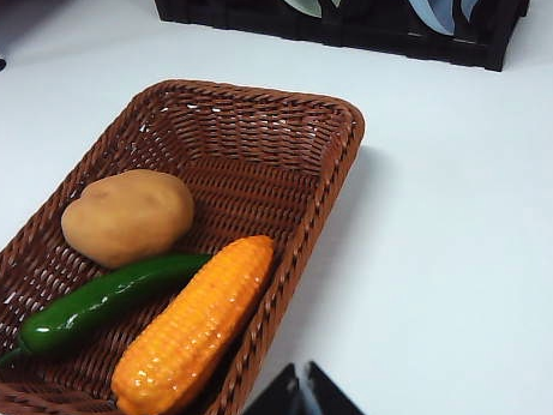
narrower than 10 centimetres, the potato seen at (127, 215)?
Yep

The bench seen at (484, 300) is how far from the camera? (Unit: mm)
378 millimetres

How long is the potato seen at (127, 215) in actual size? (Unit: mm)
90 millimetres

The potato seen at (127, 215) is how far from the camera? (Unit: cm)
35.8 centimetres

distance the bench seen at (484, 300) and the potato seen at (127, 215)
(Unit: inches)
9.8 inches

